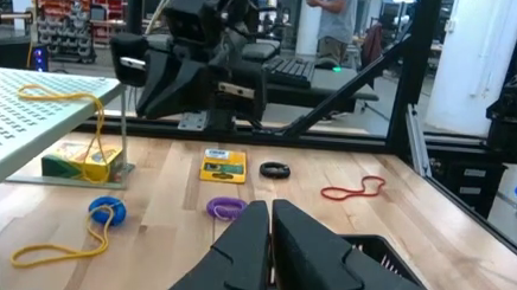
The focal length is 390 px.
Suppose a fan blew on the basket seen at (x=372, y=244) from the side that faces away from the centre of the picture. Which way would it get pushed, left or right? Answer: left
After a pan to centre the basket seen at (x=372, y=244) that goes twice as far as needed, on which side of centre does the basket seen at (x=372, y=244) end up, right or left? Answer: left
